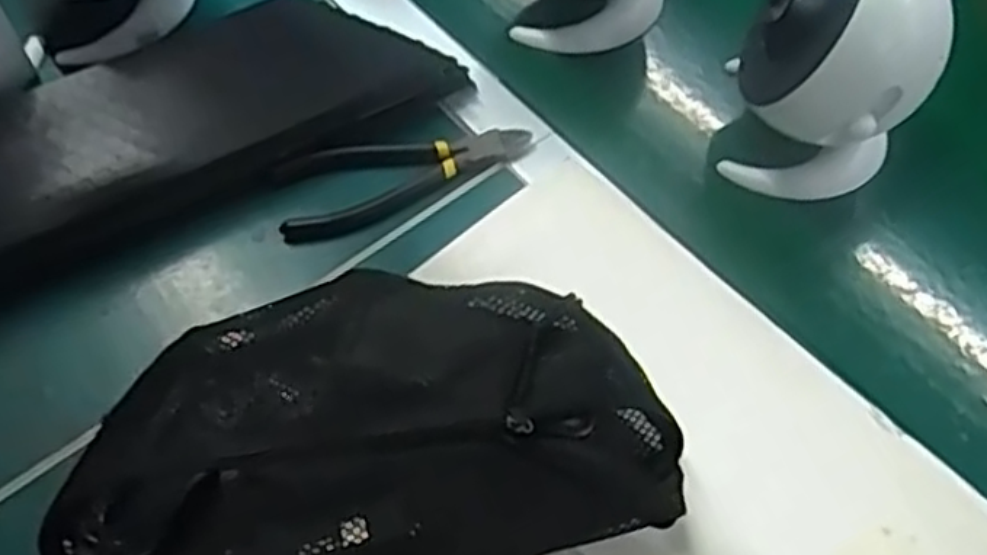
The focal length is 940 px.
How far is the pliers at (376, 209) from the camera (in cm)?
55.6
